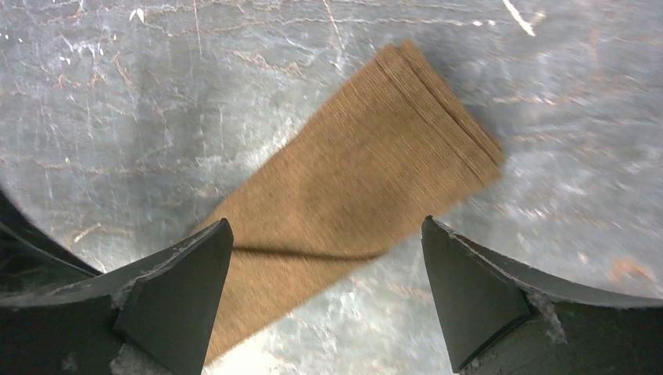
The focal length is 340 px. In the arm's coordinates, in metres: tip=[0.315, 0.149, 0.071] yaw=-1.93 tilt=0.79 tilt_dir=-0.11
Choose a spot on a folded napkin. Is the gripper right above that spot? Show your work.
Folded napkin: pixel (367, 156)
Going straight down, the gripper lands at: (350, 204)
Offset right in the picture ≈ 0.010 m
Offset up in the picture ≈ 0.029 m
Picture right, in the arm's axes = (cos(yaw), sin(yaw)) = (cos(-1.93), sin(-1.93)) = (-0.352, -0.936)
Picture up, in the arm's axes = (-sin(yaw), cos(yaw)) = (0.936, -0.352)
Move = offset right · picture right + offset up · picture up = 0.010 · (-0.352, -0.936) + 0.029 · (0.936, -0.352) = (0.024, -0.020) m
Goal = tip + move = (0.315, 0.149) + (0.024, -0.020) = (0.339, 0.129) m
Length of the move = √(0.024² + (-0.020)²) = 0.031 m
Lined up (within 0.02 m)? 0.031 ≥ 0.02, so no
